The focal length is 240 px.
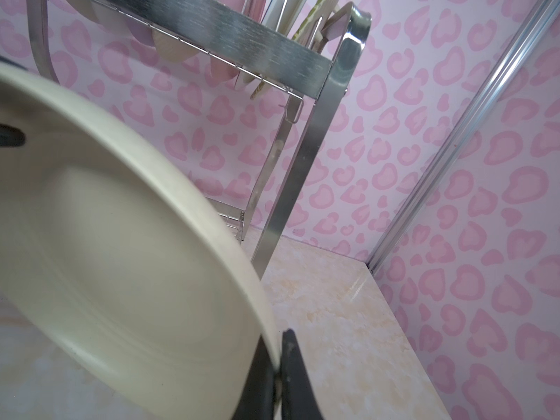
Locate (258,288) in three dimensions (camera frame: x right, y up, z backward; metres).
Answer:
(-0.007, -0.022, -0.070)

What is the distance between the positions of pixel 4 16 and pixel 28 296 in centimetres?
63.8

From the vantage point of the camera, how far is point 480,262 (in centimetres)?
49.6

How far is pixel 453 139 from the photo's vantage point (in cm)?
60.4

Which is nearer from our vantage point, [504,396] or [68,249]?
[68,249]

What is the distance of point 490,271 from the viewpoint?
0.476 m

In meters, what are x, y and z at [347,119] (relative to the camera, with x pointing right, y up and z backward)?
(0.166, 0.208, -0.583)

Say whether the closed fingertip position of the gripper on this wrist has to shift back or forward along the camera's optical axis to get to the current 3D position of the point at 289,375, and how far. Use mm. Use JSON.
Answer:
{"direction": "back", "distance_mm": 26}

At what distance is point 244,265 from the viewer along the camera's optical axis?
0.068 m

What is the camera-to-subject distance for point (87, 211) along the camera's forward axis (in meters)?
0.112

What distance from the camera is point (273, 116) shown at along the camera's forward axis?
0.567 m

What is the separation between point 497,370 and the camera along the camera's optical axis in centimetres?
42.0

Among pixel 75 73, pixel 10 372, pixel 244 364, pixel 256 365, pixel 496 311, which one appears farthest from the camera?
pixel 75 73

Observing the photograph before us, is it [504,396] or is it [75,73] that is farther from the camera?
[75,73]

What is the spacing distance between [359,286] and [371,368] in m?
0.215

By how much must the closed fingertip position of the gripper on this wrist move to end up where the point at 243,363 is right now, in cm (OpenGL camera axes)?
(-1.4, -1.6, -1.6)

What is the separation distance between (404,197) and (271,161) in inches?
17.73

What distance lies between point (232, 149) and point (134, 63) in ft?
0.858

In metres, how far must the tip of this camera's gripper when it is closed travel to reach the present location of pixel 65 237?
0.123

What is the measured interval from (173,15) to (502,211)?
0.630 m

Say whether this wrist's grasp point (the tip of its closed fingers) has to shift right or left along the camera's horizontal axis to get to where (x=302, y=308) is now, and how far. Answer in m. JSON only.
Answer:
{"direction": "right", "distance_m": 0.048}

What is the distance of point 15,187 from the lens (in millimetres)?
111

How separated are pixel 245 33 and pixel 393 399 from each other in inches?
20.04

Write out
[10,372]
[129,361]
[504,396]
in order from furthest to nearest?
[504,396] → [10,372] → [129,361]

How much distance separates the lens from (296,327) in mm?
422

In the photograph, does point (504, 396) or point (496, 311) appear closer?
point (504, 396)

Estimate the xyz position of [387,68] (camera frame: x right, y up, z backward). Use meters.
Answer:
(0.245, 0.301, -0.543)
